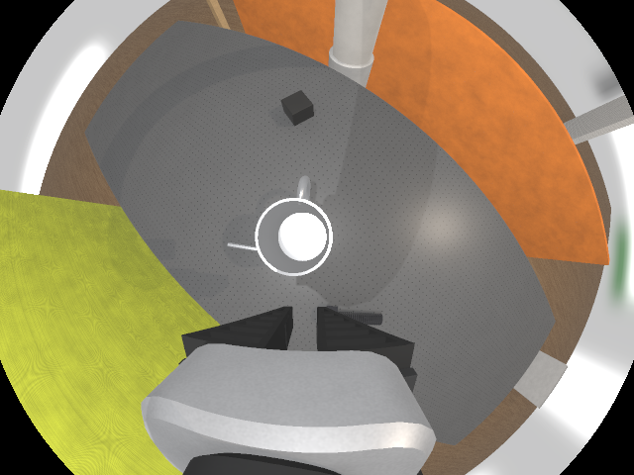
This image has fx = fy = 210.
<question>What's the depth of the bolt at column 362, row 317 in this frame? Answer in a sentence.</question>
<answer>The distance from the camera to the bolt at column 362, row 317 is 30.0 cm.</answer>
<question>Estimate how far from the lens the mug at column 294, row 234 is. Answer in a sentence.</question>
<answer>The depth of the mug at column 294, row 234 is 31.9 cm.</answer>
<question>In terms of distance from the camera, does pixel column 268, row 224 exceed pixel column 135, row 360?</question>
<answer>no</answer>
